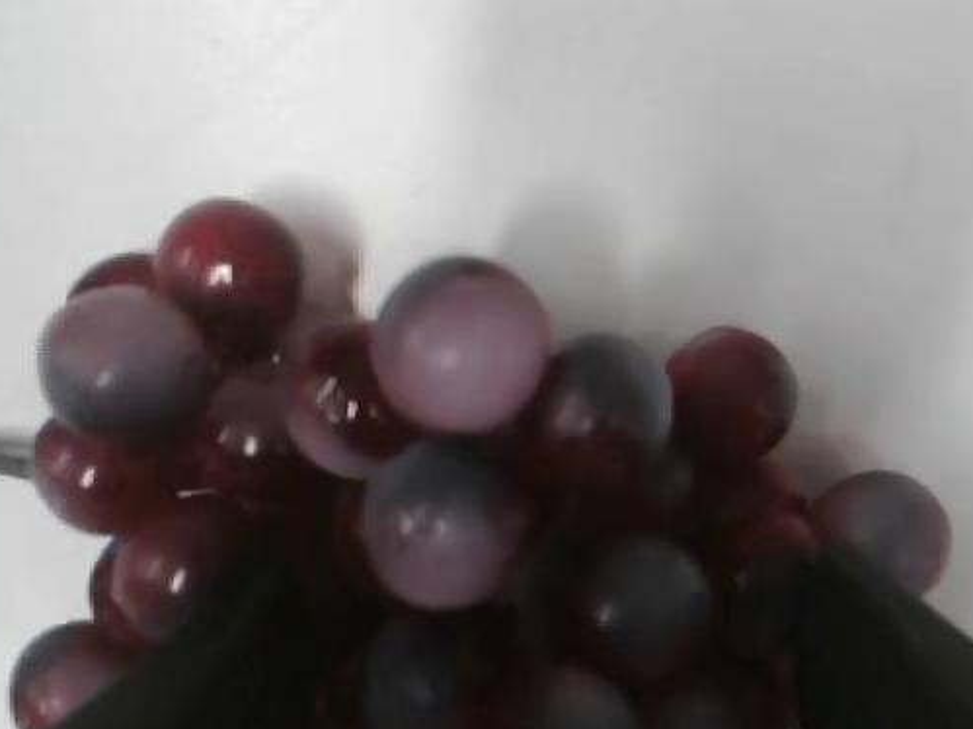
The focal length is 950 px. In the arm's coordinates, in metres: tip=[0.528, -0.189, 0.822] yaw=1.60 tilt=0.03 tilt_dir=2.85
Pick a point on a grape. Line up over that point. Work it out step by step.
Grape: pixel (445, 531)
Going straight down, the gripper lands at: (560, 633)
Error right in the image ≈ -0.011 m
Error up in the image ≈ 0.024 m
Image right, in the arm's axes = (cos(yaw), sin(yaw)) = (cos(1.60), sin(1.60)) = (-0.029, 1.000)
Image up, in the arm's axes = (-sin(yaw), cos(yaw)) = (-1.000, -0.029)
Move = error right * image right + error up * image up = -0.011 * (-0.029, 1.000) + 0.024 * (-1.000, -0.029) = (-0.024, -0.012) m
Target = tip + move = (0.528, -0.189) + (-0.024, -0.012) = (0.504, -0.201) m
Distance to move = sqrt((-0.024)^2 + (-0.012)^2) = 0.027 m
Lined up before the move (within 0.02 m)? 0.027 >= 0.02, so no
